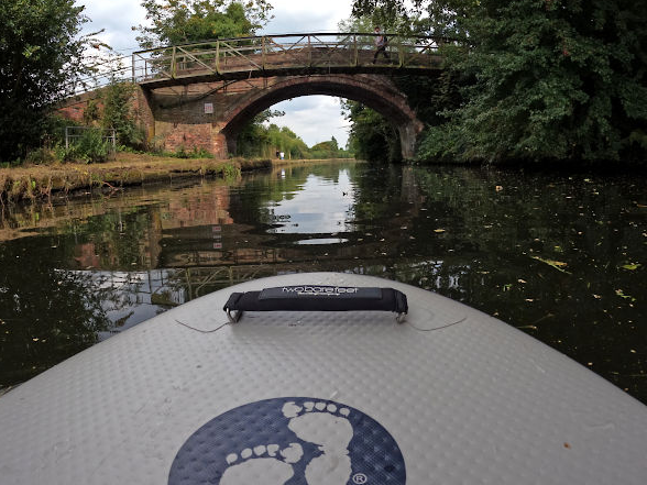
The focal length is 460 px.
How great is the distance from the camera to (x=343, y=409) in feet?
2.91

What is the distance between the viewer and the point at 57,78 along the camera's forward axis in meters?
11.7

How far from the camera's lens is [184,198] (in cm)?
893

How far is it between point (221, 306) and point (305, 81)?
76.9 ft

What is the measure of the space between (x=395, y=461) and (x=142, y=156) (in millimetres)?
18249

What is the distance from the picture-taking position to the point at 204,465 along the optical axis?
786 millimetres

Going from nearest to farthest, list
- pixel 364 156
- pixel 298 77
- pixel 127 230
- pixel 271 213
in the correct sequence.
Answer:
pixel 127 230 → pixel 271 213 → pixel 298 77 → pixel 364 156

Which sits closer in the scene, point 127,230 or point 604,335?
point 604,335

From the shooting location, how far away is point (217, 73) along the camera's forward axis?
21220 millimetres

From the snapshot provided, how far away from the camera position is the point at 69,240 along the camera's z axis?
15.5ft

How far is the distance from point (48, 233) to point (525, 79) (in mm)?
9450

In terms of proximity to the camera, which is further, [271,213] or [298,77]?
[298,77]

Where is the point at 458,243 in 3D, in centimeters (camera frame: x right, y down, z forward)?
(121, 0, 415)

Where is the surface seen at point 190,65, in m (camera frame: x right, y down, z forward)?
(-6.48, -8.67, 22.00)

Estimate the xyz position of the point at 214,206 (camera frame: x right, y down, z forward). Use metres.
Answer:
(-1.83, -0.62, 7.64)

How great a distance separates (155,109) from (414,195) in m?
19.1

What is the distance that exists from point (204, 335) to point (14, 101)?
12.2 meters

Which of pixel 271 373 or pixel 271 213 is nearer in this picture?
pixel 271 373

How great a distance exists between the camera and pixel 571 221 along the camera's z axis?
497 centimetres

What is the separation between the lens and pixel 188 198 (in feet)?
29.2

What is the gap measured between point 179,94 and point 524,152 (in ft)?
58.9

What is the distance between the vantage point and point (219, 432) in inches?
33.4

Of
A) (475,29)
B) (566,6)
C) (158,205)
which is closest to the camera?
(158,205)
